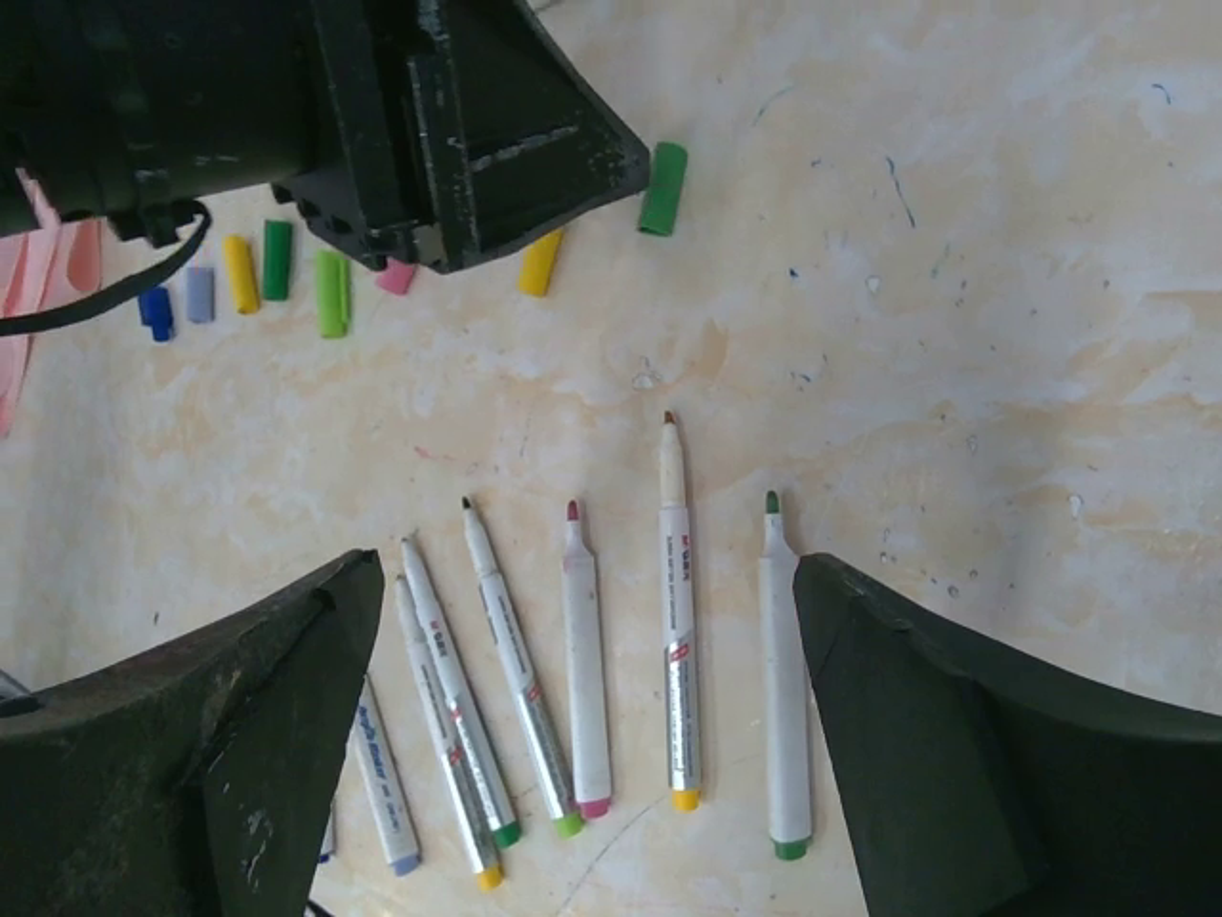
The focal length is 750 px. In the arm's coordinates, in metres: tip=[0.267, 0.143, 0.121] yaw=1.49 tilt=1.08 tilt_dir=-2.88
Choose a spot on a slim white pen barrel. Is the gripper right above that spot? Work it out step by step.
Slim white pen barrel: pixel (787, 686)
Going straight down, the gripper lands at: (769, 558)
Error right in the picture ≈ 0.004 m
Error up in the picture ≈ -0.040 m
Picture right, in the arm's axes = (cos(yaw), sin(yaw)) = (cos(1.49), sin(1.49)) = (0.081, 0.997)
Picture up, in the arm's axes = (-sin(yaw), cos(yaw)) = (-0.997, 0.081)
Move = error right · picture right + error up · picture up = 0.004 · (0.081, 0.997) + (-0.040) · (-0.997, 0.081) = (0.040, 0.001) m
New position = tip + move = (0.267, 0.143) + (0.040, 0.001) = (0.307, 0.144) m
Length of the move = √(0.040² + 0.001²) = 0.040 m
Lined up (within 0.02 m)? 0.040 ≥ 0.02, so no
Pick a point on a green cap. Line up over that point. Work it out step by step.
Green cap: pixel (659, 209)
Going straight down, the gripper lands at: (769, 558)
Error right in the picture ≈ -0.035 m
Error up in the picture ≈ 0.121 m
Picture right, in the arm's axes = (cos(yaw), sin(yaw)) = (cos(1.49), sin(1.49)) = (0.081, 0.997)
Picture up, in the arm's axes = (-sin(yaw), cos(yaw)) = (-0.997, 0.081)
Move = error right · picture right + error up · picture up = -0.035 · (0.081, 0.997) + 0.121 · (-0.997, 0.081) = (-0.123, -0.025) m
New position = tip + move = (0.267, 0.143) + (-0.123, -0.025) = (0.144, 0.118) m
Length of the move = √((-0.123)² + (-0.025)²) = 0.126 m
Lined up already (within 0.02 m)? 0.126 ≥ 0.02, so no
